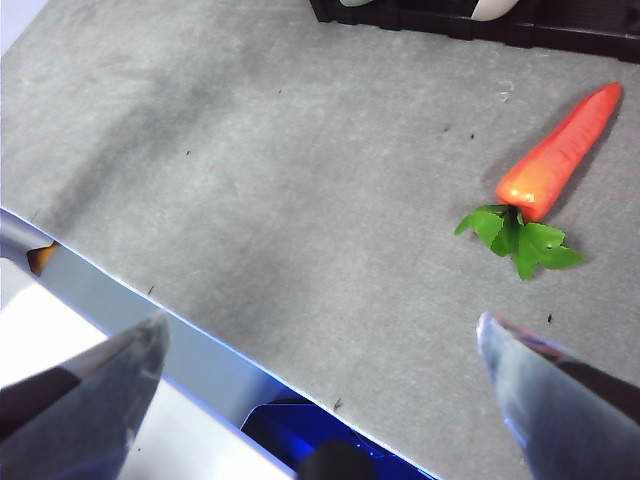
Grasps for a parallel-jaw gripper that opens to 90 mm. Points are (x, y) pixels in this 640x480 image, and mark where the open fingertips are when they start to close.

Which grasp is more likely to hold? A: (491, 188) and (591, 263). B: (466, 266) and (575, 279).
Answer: A

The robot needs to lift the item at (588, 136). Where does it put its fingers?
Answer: [[520, 152], [585, 190]]

